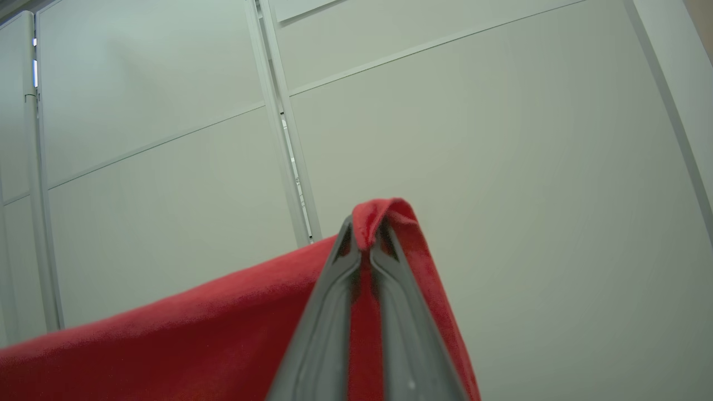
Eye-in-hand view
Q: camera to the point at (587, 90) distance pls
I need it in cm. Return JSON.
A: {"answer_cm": 68.4}
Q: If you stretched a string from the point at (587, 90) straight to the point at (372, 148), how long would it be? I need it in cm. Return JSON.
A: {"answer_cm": 56.6}
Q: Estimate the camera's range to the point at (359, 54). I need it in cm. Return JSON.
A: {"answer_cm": 78.2}
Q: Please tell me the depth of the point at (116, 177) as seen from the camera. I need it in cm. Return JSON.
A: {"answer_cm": 91.1}
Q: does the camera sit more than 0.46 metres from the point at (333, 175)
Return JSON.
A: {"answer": true}
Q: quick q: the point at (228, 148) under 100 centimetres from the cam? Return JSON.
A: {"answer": true}
